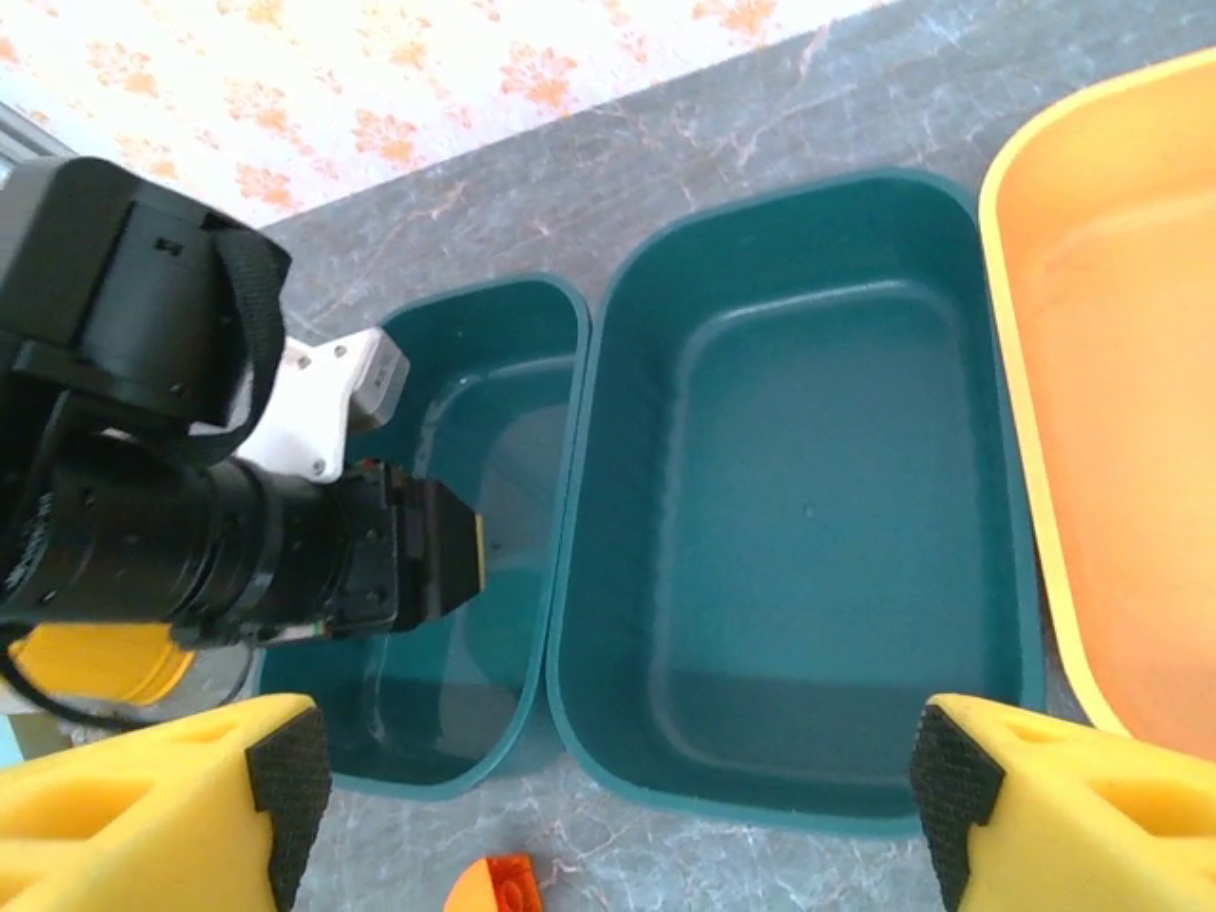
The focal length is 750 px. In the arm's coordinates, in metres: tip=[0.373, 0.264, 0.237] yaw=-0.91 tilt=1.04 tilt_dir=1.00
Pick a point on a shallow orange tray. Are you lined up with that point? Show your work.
Shallow orange tray: at (1121, 380)
Where the gripper would land if it went straight down: (885, 798)
Gap right in the picture ≈ 0.100 m
Gap up in the picture ≈ 0.142 m
Picture right, in the arm's axes = (cos(yaw), sin(yaw)) = (cos(-0.91), sin(-0.91)) = (0.614, -0.790)
Picture up, in the arm's axes = (-sin(yaw), cos(yaw)) = (0.790, 0.614)
Move = gap right × picture right + gap up × picture up = 0.100 × (0.614, -0.790) + 0.142 × (0.790, 0.614) = (0.174, 0.008) m
Target = tip + move = (0.373, 0.264) + (0.174, 0.008) = (0.547, 0.272) m
Length of the move = √(0.174² + 0.008²) = 0.174 m
Lined up (within 0.02 m)? 0.174 ≥ 0.02, so no
